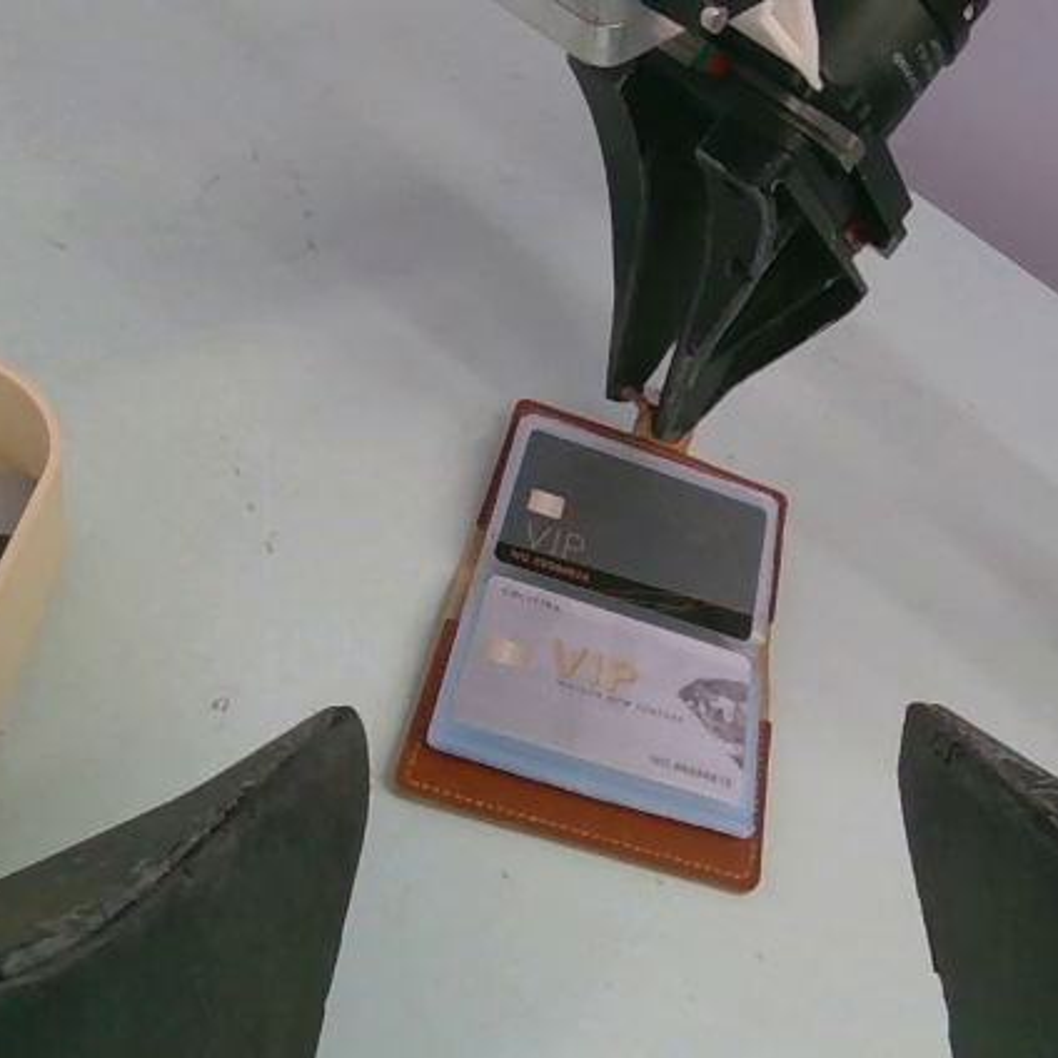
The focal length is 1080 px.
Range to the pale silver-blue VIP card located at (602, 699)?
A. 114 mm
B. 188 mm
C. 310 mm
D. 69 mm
C
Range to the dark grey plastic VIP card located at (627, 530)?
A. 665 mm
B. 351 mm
B
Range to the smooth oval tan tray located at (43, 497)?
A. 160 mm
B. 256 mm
B
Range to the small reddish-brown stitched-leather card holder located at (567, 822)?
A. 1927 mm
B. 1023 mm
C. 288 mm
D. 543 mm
C
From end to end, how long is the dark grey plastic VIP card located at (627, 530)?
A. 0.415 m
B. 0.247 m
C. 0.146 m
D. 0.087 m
D
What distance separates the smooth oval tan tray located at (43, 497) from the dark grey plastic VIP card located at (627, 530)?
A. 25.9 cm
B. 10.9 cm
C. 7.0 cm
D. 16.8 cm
D
